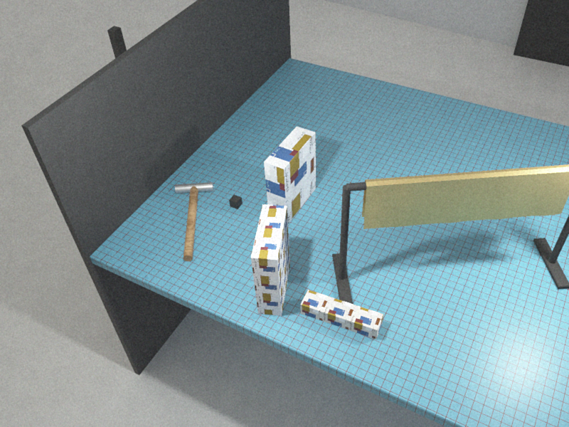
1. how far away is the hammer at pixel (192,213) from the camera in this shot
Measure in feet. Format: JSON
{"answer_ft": 5.2}
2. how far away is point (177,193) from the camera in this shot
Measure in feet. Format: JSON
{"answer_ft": 5.4}
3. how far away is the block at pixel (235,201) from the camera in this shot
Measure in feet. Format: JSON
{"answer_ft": 5.2}
